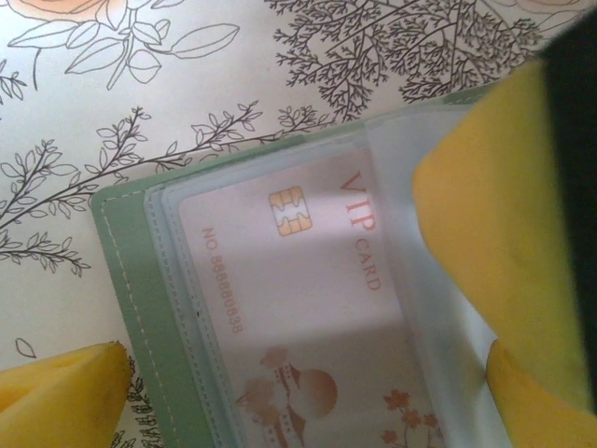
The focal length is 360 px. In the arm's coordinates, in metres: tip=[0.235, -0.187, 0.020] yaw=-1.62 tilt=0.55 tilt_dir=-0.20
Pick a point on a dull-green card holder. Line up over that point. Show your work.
Dull-green card holder: at (126, 299)
Spot straight below the gripper: (308, 357)
Gap right in the picture ~ -0.047 m
Gap up in the picture ~ 0.017 m
Picture right, in the arm's axes = (cos(yaw), sin(yaw)) = (cos(-1.62), sin(-1.62)) = (-0.049, -0.999)
Picture up, in the arm's axes = (-sin(yaw), cos(yaw)) = (0.999, -0.049)
Move = gap right * picture right + gap up * picture up = -0.047 * (-0.049, -0.999) + 0.017 * (0.999, -0.049) = (0.019, 0.046) m
New position = tip + move = (0.235, -0.187) + (0.019, 0.046) = (0.254, -0.141) m
Length of the move = sqrt(0.019**2 + 0.046**2) = 0.050 m
Lined up to begin with (within 0.02 m)? 0.050 >= 0.02, so no
